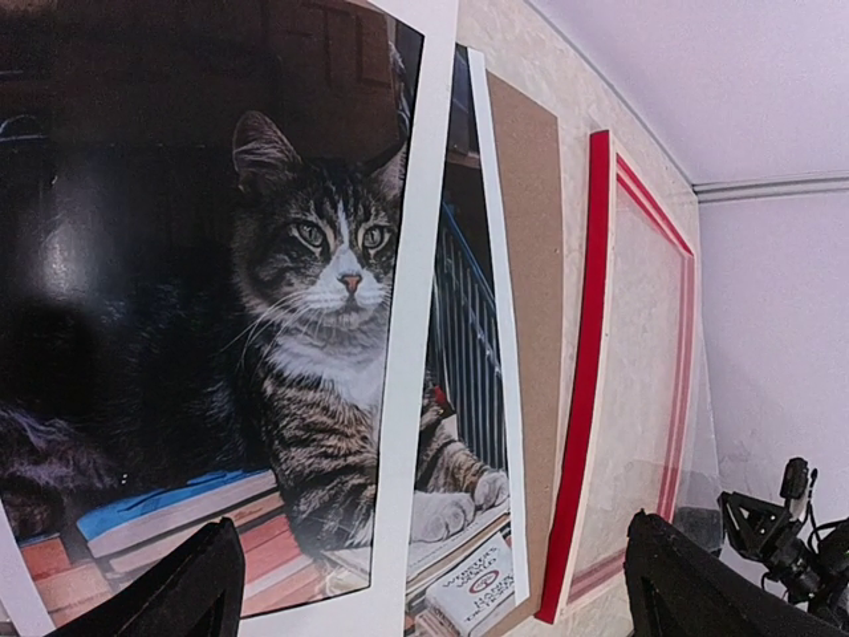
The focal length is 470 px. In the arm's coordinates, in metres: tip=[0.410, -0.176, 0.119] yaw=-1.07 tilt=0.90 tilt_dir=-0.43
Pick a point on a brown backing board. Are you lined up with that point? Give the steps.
Brown backing board: pixel (525, 126)
Going straight down, the gripper lands at: (240, 459)
Gap right in the image ≈ 0.203 m
Gap up in the image ≈ 0.194 m
Image right, in the arm's axes = (cos(yaw), sin(yaw)) = (cos(-1.07), sin(-1.07)) = (0.480, -0.877)
Image up, in the arm's axes = (-sin(yaw), cos(yaw)) = (0.877, 0.480)
Move = gap right * image right + gap up * image up = 0.203 * (0.480, -0.877) + 0.194 * (0.877, 0.480) = (0.268, -0.085) m
New position = tip + move = (0.410, -0.176) + (0.268, -0.085) = (0.678, -0.261) m
Distance to move = sqrt(0.268^2 + (-0.085)^2) = 0.281 m
Lined up (within 0.02 m)? 0.281 >= 0.02, so no
